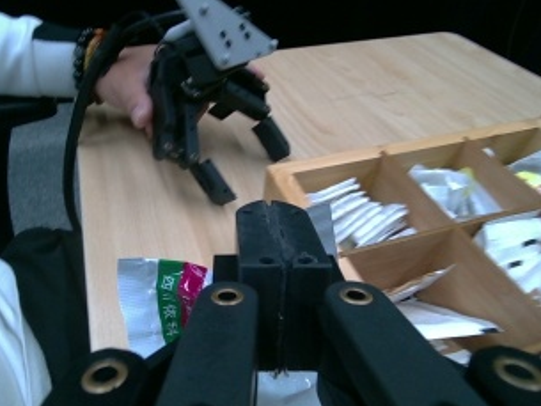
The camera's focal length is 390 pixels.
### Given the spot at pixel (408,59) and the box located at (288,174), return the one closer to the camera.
Checking the spot at pixel (408,59) against the box located at (288,174), the one with less depth is the box located at (288,174).

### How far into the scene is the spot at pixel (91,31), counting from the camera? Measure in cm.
The range from the camera to the spot at pixel (91,31) is 33.7cm.

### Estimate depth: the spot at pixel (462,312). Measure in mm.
From where the picture was taken, the spot at pixel (462,312) is about 224mm away.

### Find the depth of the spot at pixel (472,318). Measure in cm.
In camera coordinates, the spot at pixel (472,318) has a depth of 21.0cm.

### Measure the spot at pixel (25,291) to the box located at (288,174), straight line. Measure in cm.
The 3D distance between the spot at pixel (25,291) and the box located at (288,174) comes to 23.6cm.

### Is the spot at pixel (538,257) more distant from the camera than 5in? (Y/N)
Y

